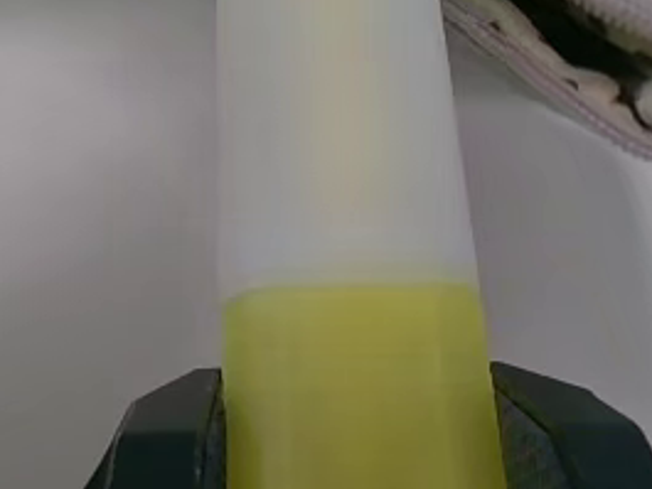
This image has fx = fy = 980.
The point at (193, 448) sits 7 cm from the camera.
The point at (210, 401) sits 8 cm from the camera.
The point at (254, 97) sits 10 cm from the camera.
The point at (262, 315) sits 9 cm from the camera.
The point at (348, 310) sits 9 cm from the camera.
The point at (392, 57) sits 11 cm from the camera.
